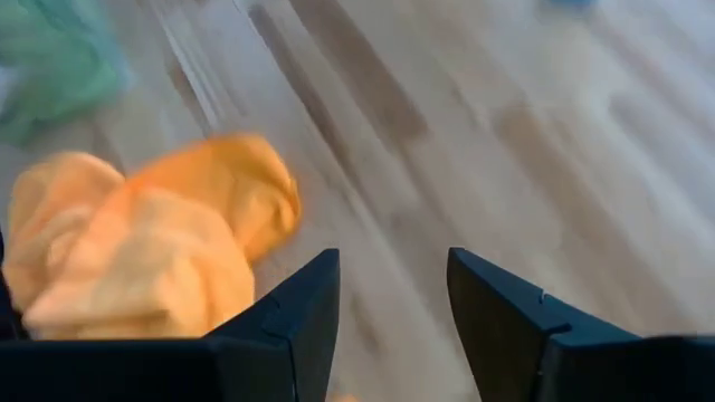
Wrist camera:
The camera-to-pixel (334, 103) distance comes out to 0.347 m.
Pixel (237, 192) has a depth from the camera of 0.324 m.
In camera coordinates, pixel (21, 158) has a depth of 0.370 m.
